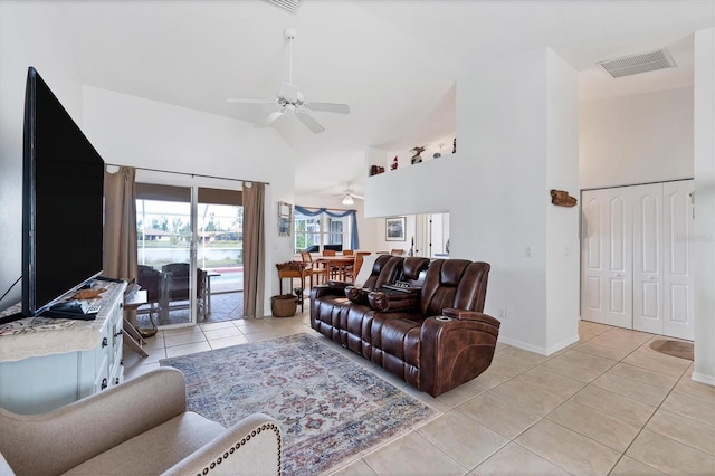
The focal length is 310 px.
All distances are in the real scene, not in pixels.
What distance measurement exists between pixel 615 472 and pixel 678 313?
11.6ft

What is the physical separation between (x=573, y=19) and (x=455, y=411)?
370 cm

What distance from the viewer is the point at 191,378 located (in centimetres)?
276

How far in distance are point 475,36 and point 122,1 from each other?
3473 mm

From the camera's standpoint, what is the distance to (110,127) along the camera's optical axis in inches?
151

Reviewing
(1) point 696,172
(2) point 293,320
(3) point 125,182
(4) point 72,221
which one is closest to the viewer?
(4) point 72,221

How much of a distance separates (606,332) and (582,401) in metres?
2.40

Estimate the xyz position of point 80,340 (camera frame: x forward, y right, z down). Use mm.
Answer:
(1204, -1081, 400)

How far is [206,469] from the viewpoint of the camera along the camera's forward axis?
33.0 inches

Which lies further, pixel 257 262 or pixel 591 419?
pixel 257 262

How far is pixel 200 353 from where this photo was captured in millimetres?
3369

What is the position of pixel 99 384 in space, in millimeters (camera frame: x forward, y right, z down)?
(1486, -1243, 709)

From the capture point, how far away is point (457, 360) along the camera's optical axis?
242 cm

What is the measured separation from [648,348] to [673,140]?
8.82 ft

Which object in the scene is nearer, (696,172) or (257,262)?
(696,172)

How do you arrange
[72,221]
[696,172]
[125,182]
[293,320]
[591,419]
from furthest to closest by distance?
[293,320], [125,182], [696,172], [591,419], [72,221]

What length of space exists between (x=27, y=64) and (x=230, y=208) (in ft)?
10.5

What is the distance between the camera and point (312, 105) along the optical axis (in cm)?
309

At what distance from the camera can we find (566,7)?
2826 mm

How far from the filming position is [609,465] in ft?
5.63

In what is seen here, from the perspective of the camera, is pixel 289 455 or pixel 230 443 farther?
pixel 289 455

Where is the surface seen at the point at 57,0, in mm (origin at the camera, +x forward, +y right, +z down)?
(2488, -2424, -1919)

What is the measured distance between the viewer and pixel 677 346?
11.9ft
